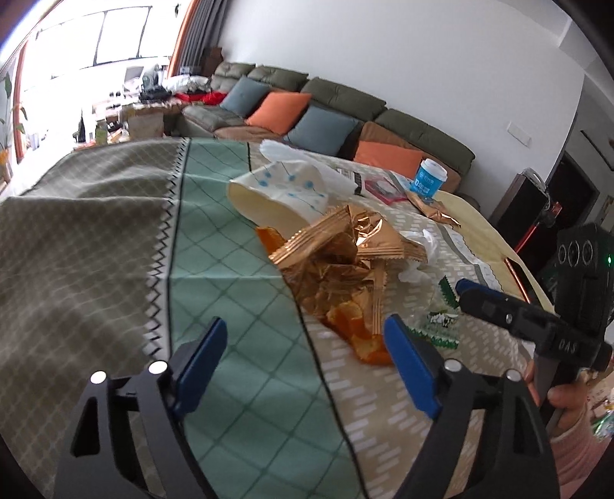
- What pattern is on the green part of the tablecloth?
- It has a diamond pattern of crisscrossing lines.
- Range to the clothed table at <238, 306>? A rough figure will do. Reply in plain English.
- 140 mm, roughly.
- please estimate depth for the spot at <283, 192>
A rough figure will do. Reply in plain English.
- 205 mm or so.
- What's the 3D distance the sofa at <345, 99> to the spot at pixel <157, 151>? A rough figure will do. Reply in plain English.
- I'd say 1664 mm.
- From the viewpoint of this shot, is the sofa at <345, 99> under 750 mm away?
- no
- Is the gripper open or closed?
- Open
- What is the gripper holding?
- The gripper isn't holding anything.
